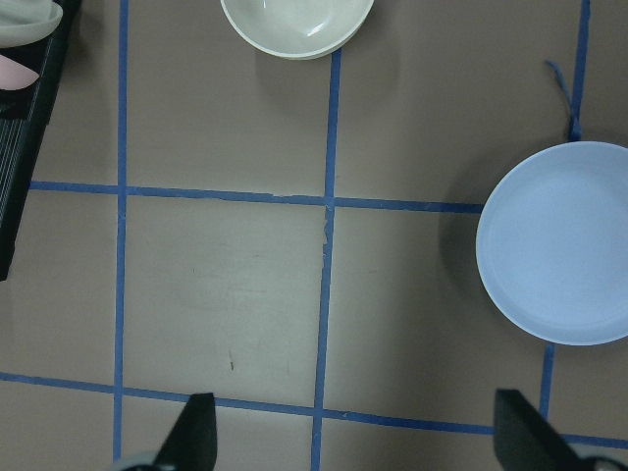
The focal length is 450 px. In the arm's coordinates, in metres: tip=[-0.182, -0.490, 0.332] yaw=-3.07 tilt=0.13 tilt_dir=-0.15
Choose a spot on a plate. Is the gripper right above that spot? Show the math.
Plate: pixel (552, 239)
Where the gripper would land: (367, 265)
Gap right in the picture ≈ 0.192 m
Gap up in the picture ≈ 0.028 m
Picture right, in the arm's axes = (cos(yaw), sin(yaw)) = (cos(-3.07), sin(-3.07)) = (-0.997, -0.072)
Picture up, in the arm's axes = (-sin(yaw), cos(yaw)) = (0.072, -0.997)
Move = gap right · picture right + gap up · picture up = 0.192 · (-0.997, -0.072) + 0.028 · (0.072, -0.997) = (-0.189, -0.042) m
New position = tip + move = (-0.182, -0.490) + (-0.189, -0.042) = (-0.371, -0.532) m
Distance to move = √((-0.189)² + (-0.042)²) = 0.194 m
Lined up (within 0.02 m)? 0.194 ≥ 0.02, so no
